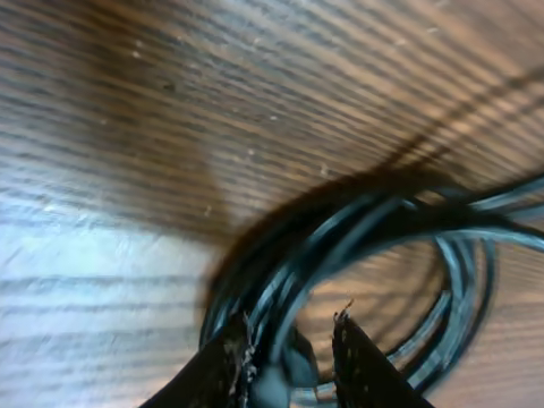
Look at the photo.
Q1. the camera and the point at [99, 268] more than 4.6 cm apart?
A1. Yes

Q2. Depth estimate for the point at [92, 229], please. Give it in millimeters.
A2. 94 mm

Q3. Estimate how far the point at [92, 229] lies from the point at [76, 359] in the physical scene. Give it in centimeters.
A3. 4.7 cm

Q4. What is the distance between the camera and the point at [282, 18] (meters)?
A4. 0.080 m

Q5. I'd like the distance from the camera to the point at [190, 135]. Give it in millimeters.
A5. 88 mm

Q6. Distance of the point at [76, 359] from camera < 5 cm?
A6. No

